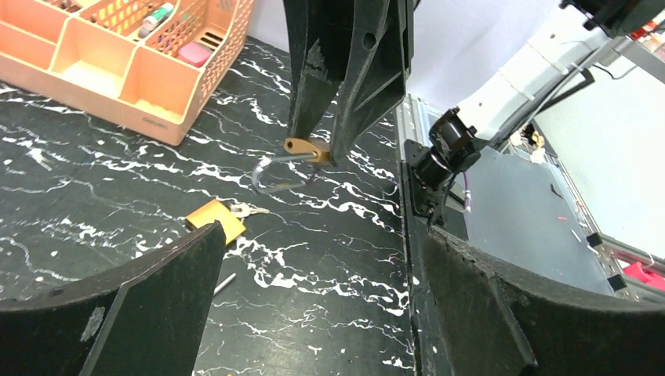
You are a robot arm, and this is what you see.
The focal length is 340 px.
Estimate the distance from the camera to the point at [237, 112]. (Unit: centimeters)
55.9 centimetres
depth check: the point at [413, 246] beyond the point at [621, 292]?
no
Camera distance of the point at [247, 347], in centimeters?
34.8 centimetres
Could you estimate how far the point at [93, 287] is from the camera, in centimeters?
7.9 centimetres
